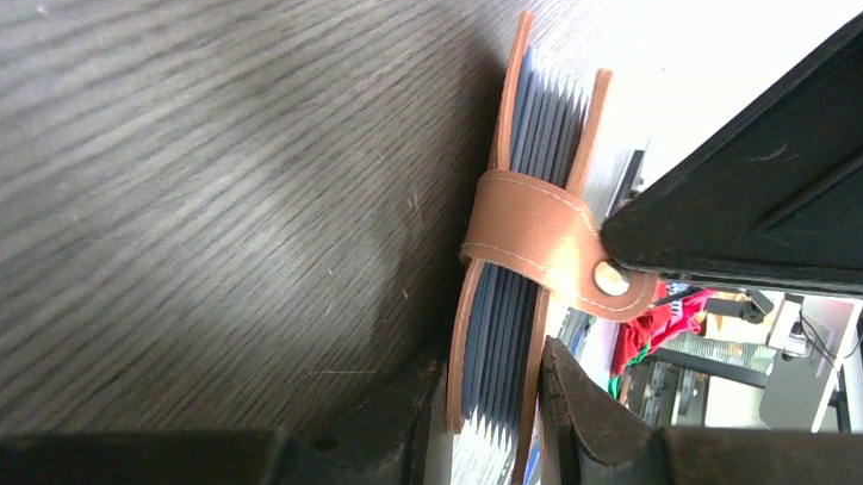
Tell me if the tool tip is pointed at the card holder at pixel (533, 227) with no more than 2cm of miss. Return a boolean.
False
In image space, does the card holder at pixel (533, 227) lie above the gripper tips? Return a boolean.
True
